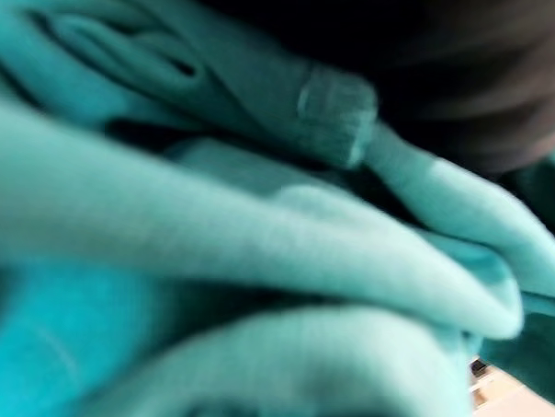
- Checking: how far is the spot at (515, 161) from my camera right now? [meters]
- It's 0.071 m away.
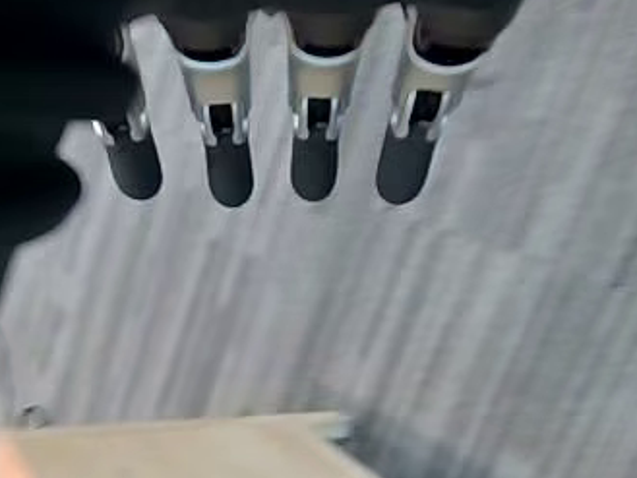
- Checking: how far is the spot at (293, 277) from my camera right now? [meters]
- It's 0.951 m away.
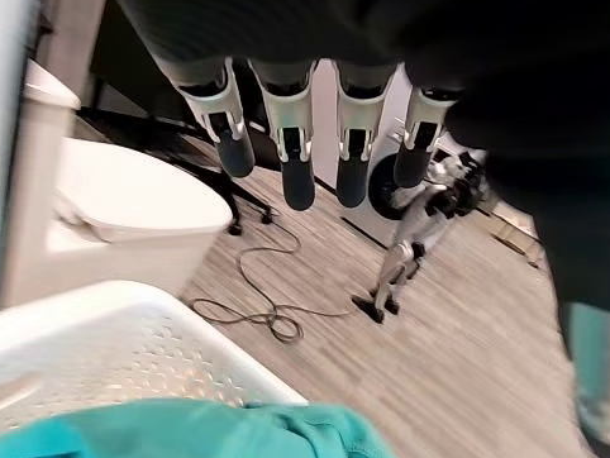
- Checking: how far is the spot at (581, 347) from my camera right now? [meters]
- It's 0.084 m away.
